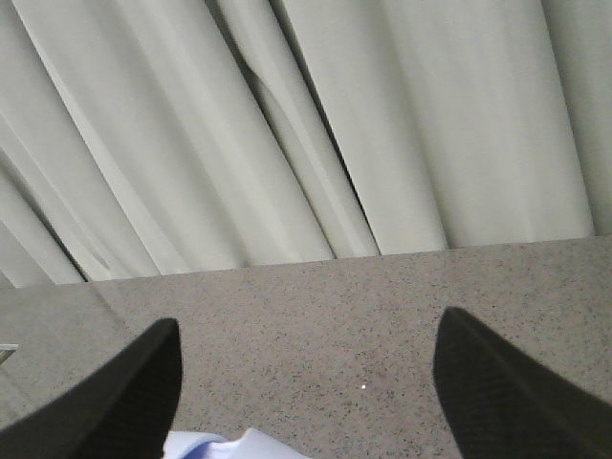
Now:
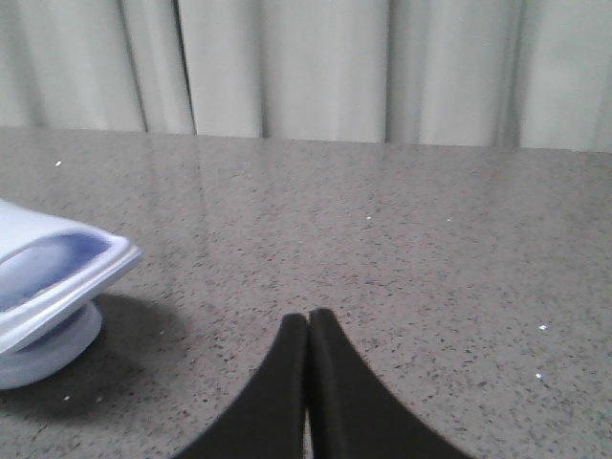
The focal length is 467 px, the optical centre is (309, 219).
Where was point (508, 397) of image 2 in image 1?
out of view
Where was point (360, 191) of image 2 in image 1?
[589, 330]
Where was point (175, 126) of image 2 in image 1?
[361, 248]
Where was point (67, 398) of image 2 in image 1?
out of view
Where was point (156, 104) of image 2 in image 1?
[340, 232]
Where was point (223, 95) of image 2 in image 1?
[402, 216]
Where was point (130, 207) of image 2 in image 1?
[350, 375]
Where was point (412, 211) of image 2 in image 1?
out of view
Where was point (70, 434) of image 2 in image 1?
out of view
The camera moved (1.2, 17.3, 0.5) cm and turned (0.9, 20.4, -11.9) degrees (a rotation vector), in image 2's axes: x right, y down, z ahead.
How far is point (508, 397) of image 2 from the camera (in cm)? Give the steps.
In image 1: out of view, so can't triangulate
Depth ≈ 25.9 cm
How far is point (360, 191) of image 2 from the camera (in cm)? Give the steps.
In image 1: (589, 330)
Lens distortion: small
Corrected for the turn = (589, 330) rotated by (-0.9, -20.4, 11.9) degrees = (373, 357)
Shift in y = 357 − 191 = 166 px
Pixels from centre = 357 − 219 = 138 px
Depth = (focal length × move down − pixels from centre × move ahead) ÷ shift = (467 × 17.3 − 138 × 0.5) ÷ 166 = (8079.1 − 69) ÷ 166 = 8010.1 ÷ 166 = 48.3 cm
